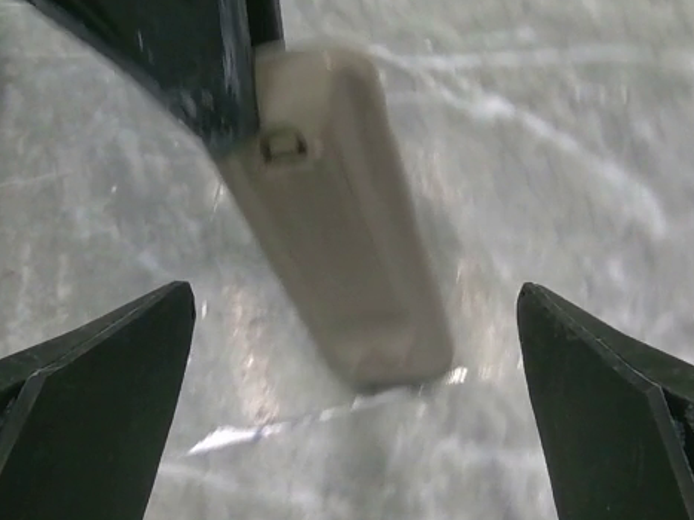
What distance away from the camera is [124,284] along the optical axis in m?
0.261

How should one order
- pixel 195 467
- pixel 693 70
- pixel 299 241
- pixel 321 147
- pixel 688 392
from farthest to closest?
pixel 693 70 > pixel 195 467 > pixel 299 241 > pixel 321 147 > pixel 688 392

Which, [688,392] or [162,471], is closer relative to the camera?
[688,392]

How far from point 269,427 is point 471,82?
17.7cm

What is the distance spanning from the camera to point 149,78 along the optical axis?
0.435ft

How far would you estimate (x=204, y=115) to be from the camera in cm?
13.6

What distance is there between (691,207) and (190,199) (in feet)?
0.717

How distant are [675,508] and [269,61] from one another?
0.116 m

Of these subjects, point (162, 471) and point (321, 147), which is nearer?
point (321, 147)

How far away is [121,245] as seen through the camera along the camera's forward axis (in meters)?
0.267

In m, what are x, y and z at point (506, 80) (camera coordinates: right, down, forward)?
(0.075, -0.084, 0.268)

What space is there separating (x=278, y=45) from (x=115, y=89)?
19.0 cm

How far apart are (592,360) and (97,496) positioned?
0.288 feet

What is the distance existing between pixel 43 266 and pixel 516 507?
0.733 feet

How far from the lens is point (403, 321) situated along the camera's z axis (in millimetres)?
190

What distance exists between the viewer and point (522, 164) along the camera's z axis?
0.253 m

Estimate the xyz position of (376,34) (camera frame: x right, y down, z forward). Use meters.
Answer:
(0.015, -0.113, 0.286)

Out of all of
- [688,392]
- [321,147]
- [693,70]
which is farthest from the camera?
[693,70]

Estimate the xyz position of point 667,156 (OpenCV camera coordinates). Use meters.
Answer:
(0.140, -0.045, 0.245)

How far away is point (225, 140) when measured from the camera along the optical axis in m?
0.138

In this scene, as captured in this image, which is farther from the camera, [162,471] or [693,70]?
[693,70]

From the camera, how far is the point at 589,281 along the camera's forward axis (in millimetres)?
233

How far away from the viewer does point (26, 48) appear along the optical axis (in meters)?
0.315
